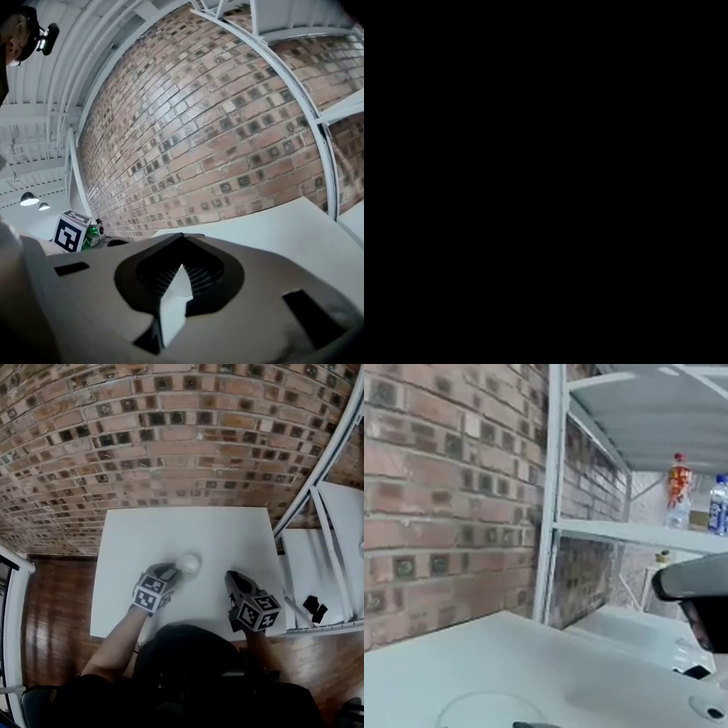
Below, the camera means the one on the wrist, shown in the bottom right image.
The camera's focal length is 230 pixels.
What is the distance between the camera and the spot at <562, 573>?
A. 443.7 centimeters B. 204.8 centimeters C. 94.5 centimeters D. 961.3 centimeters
C. 94.5 centimeters
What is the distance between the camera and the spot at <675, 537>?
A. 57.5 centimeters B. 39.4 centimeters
A. 57.5 centimeters
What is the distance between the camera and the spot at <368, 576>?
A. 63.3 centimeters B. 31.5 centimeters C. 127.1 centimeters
B. 31.5 centimeters
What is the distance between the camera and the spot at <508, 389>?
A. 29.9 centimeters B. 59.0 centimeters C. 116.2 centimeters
B. 59.0 centimeters
